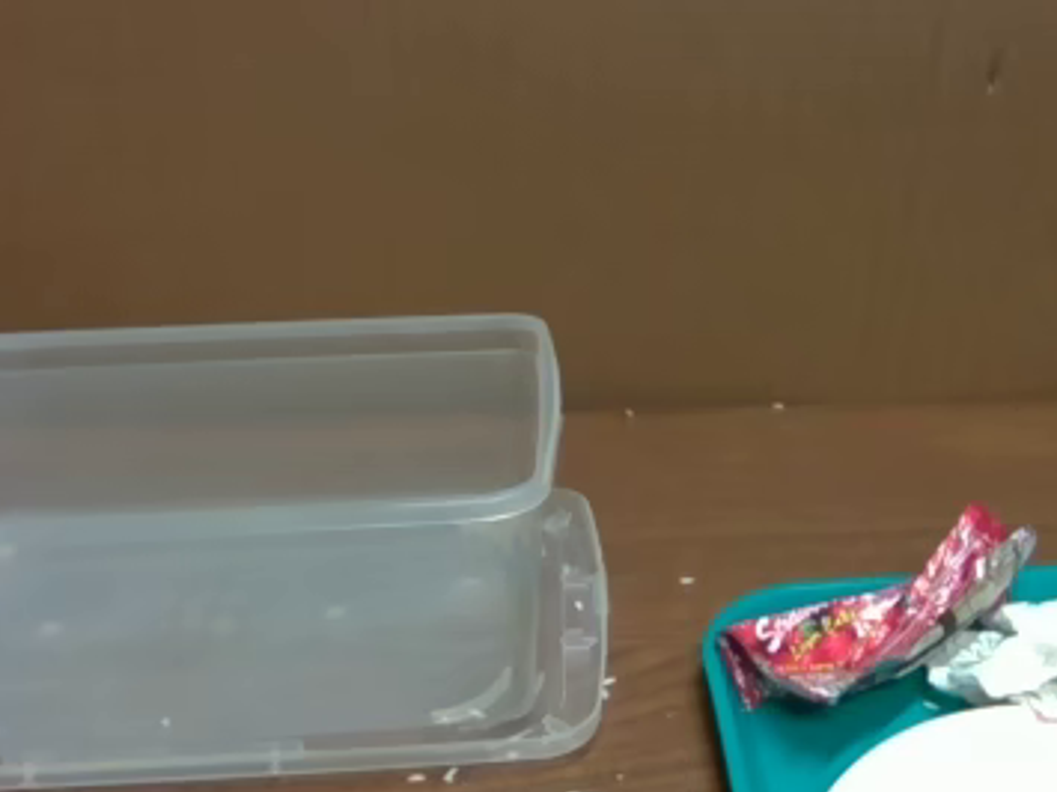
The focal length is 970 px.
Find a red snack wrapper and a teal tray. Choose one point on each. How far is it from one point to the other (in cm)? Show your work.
Red snack wrapper: pixel (811, 653), depth: about 36.5 cm
Teal tray: pixel (793, 745), depth: about 34.6 cm
Offset in the image plane: about 3.2 cm
Depth offset = 36.5 - 34.6 = 1.9 cm
Straight-line distance = sqrt(offset in the image plane^2 + depth offset^2) = sqrt(3.2^2 + 1.9^2) = 3.7 cm
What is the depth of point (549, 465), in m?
0.309
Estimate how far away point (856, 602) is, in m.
0.378
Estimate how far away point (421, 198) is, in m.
0.547
